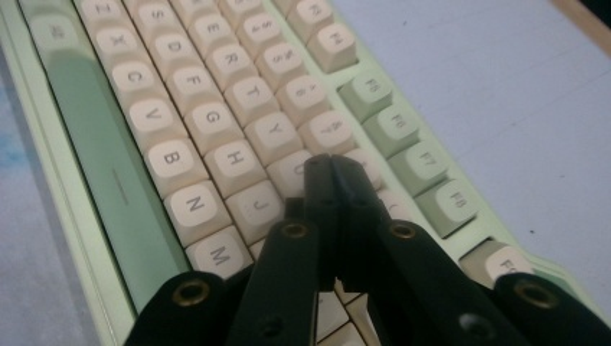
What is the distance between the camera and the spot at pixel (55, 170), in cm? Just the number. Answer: 10.6
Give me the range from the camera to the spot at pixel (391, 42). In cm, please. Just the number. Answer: 20.7
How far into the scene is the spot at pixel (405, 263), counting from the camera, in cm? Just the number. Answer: 6.2
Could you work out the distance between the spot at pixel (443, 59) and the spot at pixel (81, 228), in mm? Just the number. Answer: 221
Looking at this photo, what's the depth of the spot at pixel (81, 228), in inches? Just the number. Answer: 3.9
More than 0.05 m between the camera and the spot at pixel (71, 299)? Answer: Yep
